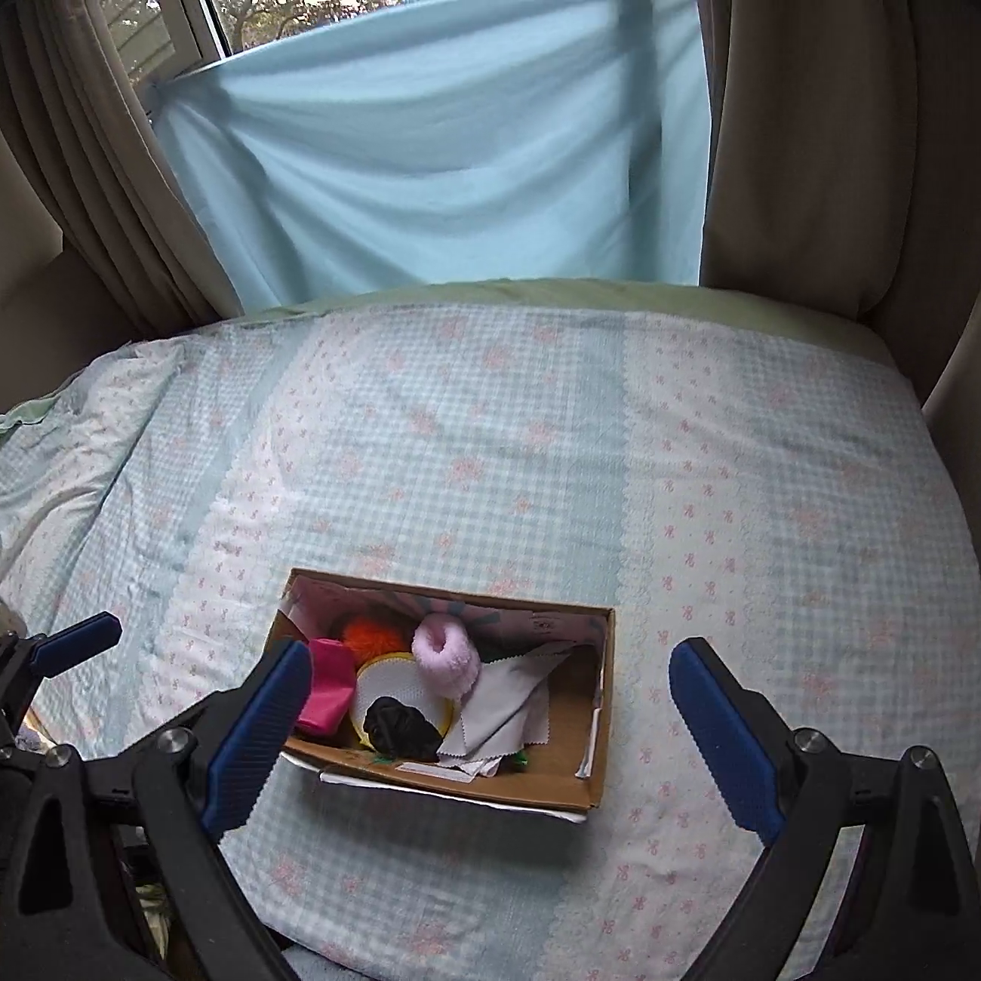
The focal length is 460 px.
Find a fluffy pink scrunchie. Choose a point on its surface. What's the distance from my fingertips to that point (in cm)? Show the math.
Where the fingertips would meet: at (490, 644), depth ≈ 12.9 cm
Fluffy pink scrunchie: at (446, 655), depth ≈ 38.8 cm
Forward = object depth - fingertip depth = 38.8 - 12.9 = 25.9 cm
Right of the fingertips ≈ -3.6 cm
Down from the fingertips ≈ 8.3 cm
Distance = √(forward² + right² + down²) = √(25.9² + (-3.6)² + 8.3²) = 27.4 cm
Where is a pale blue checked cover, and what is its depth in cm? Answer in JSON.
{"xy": [751, 492], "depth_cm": 49.9}
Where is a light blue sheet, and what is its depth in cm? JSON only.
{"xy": [429, 141], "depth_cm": 73.3}
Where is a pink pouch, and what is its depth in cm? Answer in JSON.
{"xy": [333, 686], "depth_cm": 42.4}
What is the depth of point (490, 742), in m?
0.37
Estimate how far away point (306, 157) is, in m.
0.78
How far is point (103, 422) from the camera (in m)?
0.73
